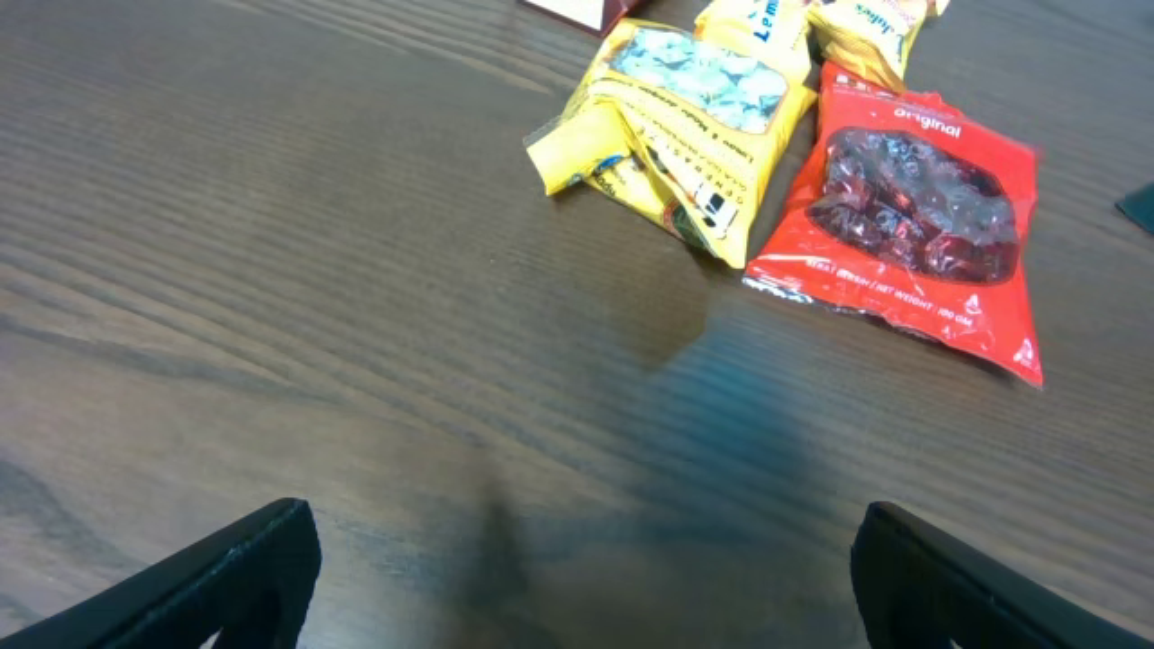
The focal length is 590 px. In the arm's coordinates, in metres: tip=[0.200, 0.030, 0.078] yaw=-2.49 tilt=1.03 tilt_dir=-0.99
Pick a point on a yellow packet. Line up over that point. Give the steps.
Yellow packet: pixel (671, 132)
Going straight down, the gripper lands at: (541, 604)
Gap right in the image ~ 0.039 m
Gap up in the image ~ 0.159 m
Image right, in the arm's axes = (cos(yaw), sin(yaw)) = (cos(-2.49), sin(-2.49)) = (-0.795, -0.606)
Image up, in the arm's axes = (-sin(yaw), cos(yaw)) = (0.606, -0.795)
Move = gap right * image right + gap up * image up = 0.039 * (-0.795, -0.606) + 0.159 * (0.606, -0.795) = (0.065, -0.150) m
Goal = tip + move = (0.200, 0.030) + (0.065, -0.150) = (0.265, -0.120) m
Length of the move = sqrt(0.065**2 + (-0.150)**2) = 0.163 m
Already lined up (within 0.02 m)? 0.163 >= 0.02, so no
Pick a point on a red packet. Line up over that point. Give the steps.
Red packet: pixel (895, 244)
Going straight down, the gripper lands at: (541, 604)
Gap right in the image ~ 0.131 m
Gap up in the image ~ 0.127 m
Image right, in the arm's axes = (cos(yaw), sin(yaw)) = (cos(-2.49), sin(-2.49)) = (-0.795, -0.606)
Image up, in the arm's axes = (-sin(yaw), cos(yaw)) = (0.606, -0.795)
Move = gap right * image right + gap up * image up = 0.131 * (-0.795, -0.606) + 0.127 * (0.606, -0.795) = (-0.027, -0.180) m
Goal = tip + move = (0.200, 0.030) + (-0.027, -0.180) = (0.173, -0.150) m
Length of the move = sqrt((-0.027)**2 + (-0.180)**2) = 0.182 m
Already lined up (within 0.02 m)? 0.182 >= 0.02, so no
